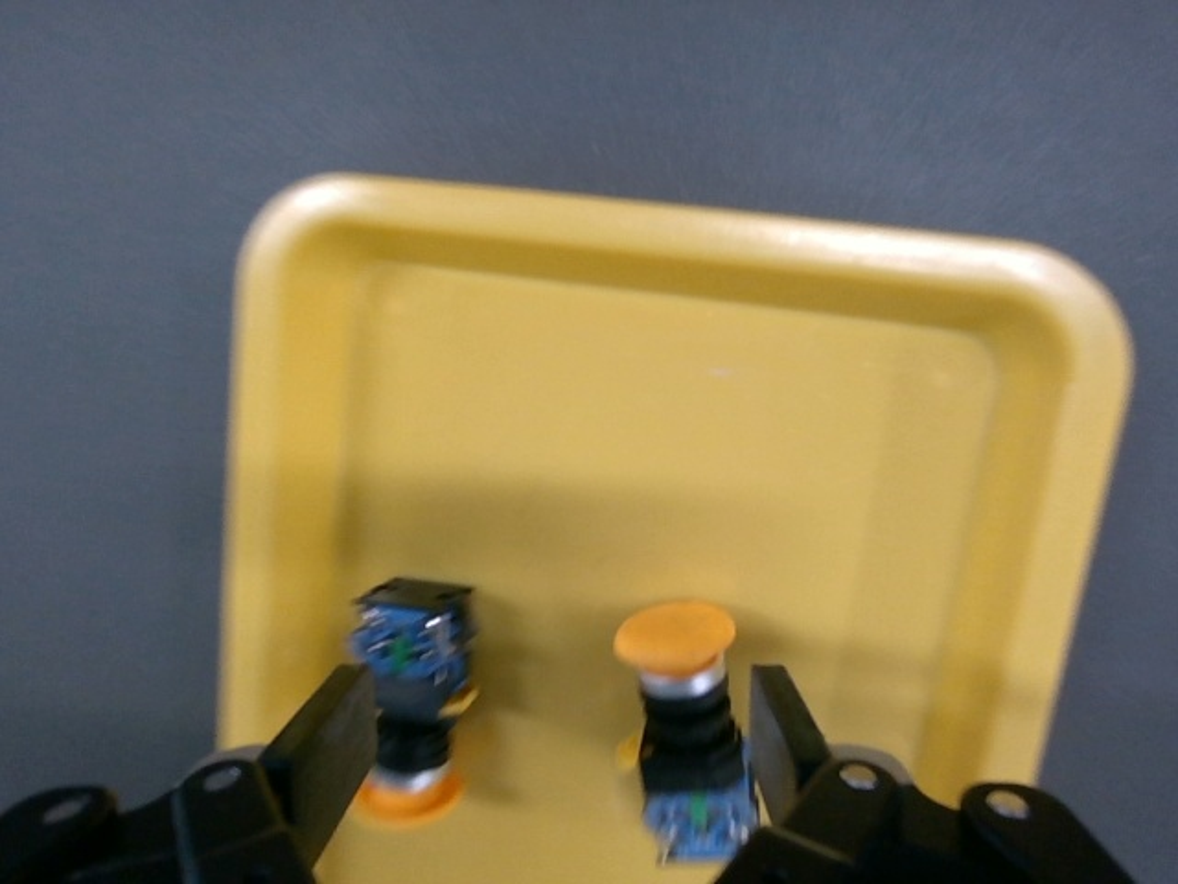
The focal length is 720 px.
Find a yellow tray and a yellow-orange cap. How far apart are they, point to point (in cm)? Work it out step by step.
Yellow tray: pixel (586, 409), depth: about 24.7 cm
Yellow-orange cap: pixel (672, 639), depth: about 22.6 cm
Gap across the image: about 7.9 cm
Depth gap = 24.7 - 22.6 = 2.1 cm
Straight-line distance = sqrt(gap across the image^2 + depth gap^2) = sqrt(7.9^2 + 2.1^2) = 8.2 cm
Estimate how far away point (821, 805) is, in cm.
10.0
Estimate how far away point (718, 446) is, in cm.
24.0
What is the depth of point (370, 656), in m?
0.240
